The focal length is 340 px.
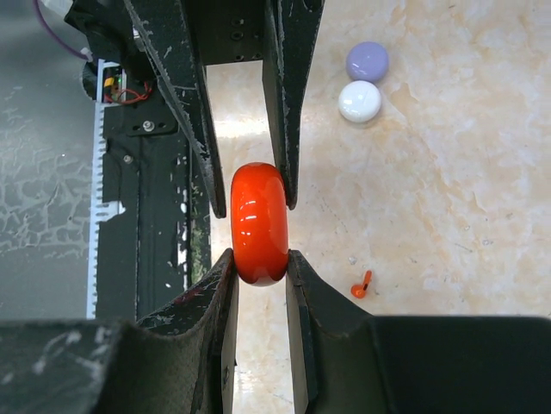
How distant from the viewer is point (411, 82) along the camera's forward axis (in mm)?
403

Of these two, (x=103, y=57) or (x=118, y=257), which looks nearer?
(x=103, y=57)

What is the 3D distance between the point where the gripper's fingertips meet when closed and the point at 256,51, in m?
0.099

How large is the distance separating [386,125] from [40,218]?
0.453m

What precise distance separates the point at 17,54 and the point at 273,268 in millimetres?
578

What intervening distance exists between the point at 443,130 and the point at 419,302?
197 mm

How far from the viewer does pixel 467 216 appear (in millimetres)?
370

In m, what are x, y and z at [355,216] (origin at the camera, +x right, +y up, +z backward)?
(0.092, -0.008, -0.386)

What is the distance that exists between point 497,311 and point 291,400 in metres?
0.238

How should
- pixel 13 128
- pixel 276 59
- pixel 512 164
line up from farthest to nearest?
1. pixel 13 128
2. pixel 512 164
3. pixel 276 59

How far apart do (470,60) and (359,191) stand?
0.207m

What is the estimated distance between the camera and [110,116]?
446 mm

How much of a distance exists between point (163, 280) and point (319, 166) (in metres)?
0.232

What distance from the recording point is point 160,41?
108 mm

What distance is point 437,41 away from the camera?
0.407 metres

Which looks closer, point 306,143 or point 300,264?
point 300,264

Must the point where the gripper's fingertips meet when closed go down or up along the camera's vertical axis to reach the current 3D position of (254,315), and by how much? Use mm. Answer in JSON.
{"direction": "down", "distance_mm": 100}

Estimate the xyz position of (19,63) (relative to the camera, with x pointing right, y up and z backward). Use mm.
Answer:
(-369, 211, -482)

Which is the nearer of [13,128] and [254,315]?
[254,315]

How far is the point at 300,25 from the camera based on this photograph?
0.112 metres

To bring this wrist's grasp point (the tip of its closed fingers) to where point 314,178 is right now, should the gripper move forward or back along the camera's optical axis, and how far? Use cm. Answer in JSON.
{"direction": "forward", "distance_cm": 25.1}

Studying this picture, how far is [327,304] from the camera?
86 mm

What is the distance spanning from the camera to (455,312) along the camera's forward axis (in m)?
0.356

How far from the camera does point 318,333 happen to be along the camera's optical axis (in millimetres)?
65

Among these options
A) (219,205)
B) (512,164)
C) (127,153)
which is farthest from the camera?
(127,153)

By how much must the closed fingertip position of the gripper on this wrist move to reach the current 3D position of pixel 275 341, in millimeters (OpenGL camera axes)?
(4, -126, -228)

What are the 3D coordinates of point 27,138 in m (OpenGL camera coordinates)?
(-0.340, 0.098, -0.458)
